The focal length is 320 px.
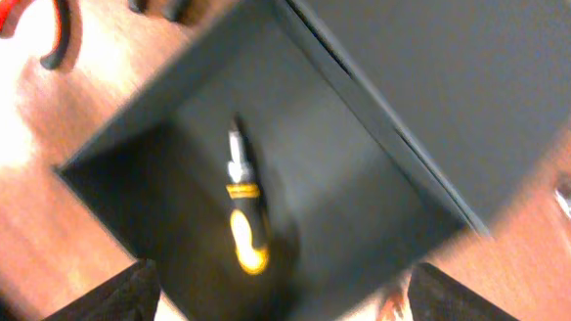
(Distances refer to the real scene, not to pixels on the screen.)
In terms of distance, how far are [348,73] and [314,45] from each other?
0.036 m

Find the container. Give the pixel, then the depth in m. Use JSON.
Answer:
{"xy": [365, 206], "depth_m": 0.263}

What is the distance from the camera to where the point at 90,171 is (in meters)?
0.224

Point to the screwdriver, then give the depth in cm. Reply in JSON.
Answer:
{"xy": [244, 226], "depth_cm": 24.4}

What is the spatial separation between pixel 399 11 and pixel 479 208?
0.406 ft

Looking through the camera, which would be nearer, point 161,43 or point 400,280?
point 400,280

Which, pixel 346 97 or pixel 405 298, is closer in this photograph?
pixel 346 97

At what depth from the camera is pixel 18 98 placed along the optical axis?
0.285 m

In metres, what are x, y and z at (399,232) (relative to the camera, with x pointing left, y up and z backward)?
(-0.092, -0.058, -0.257)

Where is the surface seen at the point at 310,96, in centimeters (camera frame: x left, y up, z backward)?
(-2.0, 5.2, -25.6)

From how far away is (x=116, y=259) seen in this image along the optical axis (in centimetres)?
29.4

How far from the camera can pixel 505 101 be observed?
197mm

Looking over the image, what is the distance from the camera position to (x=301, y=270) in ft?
0.900

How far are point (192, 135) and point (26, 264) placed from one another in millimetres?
214

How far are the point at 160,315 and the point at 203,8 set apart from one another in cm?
27.9

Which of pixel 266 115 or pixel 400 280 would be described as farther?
pixel 266 115

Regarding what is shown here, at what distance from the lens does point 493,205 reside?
180mm

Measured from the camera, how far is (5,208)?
0.299m

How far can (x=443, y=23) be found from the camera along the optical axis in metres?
0.196
